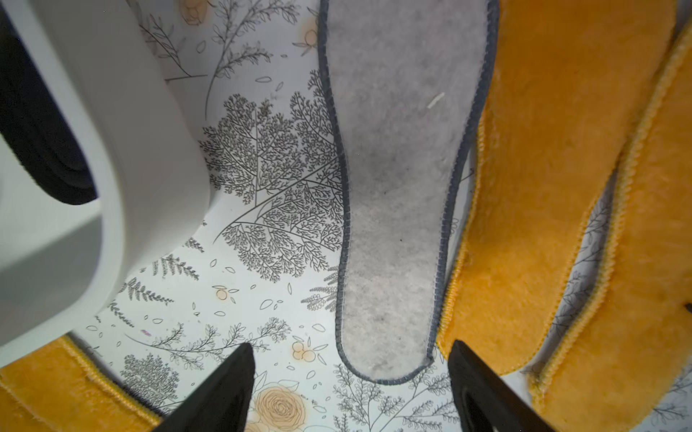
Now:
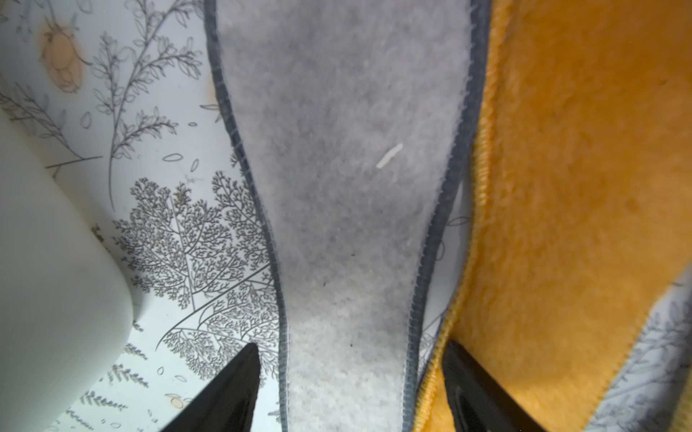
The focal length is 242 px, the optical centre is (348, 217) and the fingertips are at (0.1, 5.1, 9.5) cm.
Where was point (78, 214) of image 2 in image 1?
[181, 116]
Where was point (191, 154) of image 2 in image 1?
[279, 78]
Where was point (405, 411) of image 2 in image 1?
[436, 296]
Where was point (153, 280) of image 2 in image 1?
[226, 179]
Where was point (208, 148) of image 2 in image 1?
[292, 74]
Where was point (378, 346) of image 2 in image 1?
[420, 241]
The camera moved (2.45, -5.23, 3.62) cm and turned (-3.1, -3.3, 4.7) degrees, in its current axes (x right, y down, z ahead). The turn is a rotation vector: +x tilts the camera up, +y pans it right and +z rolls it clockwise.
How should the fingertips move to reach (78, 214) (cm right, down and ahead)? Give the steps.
In image 1: (181, 116)
Lens distortion: small
Corrected for the turn = (181, 116) rotated by (3.1, 3.3, -4.7) degrees = (189, 118)
Parallax in x = 189 - 78 = 111 px
Pixels from centre = 189 - 348 = -159 px
Depth = (focal length * move right - pixels from centre * move ahead) / parallax = (242 * 2.45 - (-159) * 3.62) / 111 = (592.9 - (-575.58)) / 111 = 1168.48 / 111 = 10.5 cm
Right of the camera = (x - centre x) * depth / focal length = (78 - 348) * 10.5 / 242 = -11.7 cm
Down from the camera = (y - centre y) * depth / focal length = (214 - 217) * 10.5 / 242 = -0.1 cm
Offset = (right, down, depth) - fingertips = (-11.7, -0.1, 10.5) - (0.1, 5.1, 9.5) = (-11.8, -5.2, 1.0) cm
Between the fingers? no
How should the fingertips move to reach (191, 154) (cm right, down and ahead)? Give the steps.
In image 1: (279, 78)
Lens distortion: small
Corrected for the turn = (279, 78) rotated by (3.1, 3.3, -4.7) degrees = (280, 68)
Parallax in x = 280 - 191 = 89 px
Pixels from centre = 280 - 348 = -68 px
Depth = (focal length * move right - pixels from centre * move ahead) / parallax = (242 * 2.45 - (-68) * 3.62) / 89 = (592.9 - (-246.16)) / 89 = 839.06 / 89 = 9.4 cm
Right of the camera ~ -6.1 cm
Down from the camera ~ -2.3 cm
Offset = (right, down, depth) - fingertips = (-6.1, -2.3, 9.4) - (0.1, 5.1, 9.5) = (-6.2, -7.4, -0.1) cm
Between the fingers? no
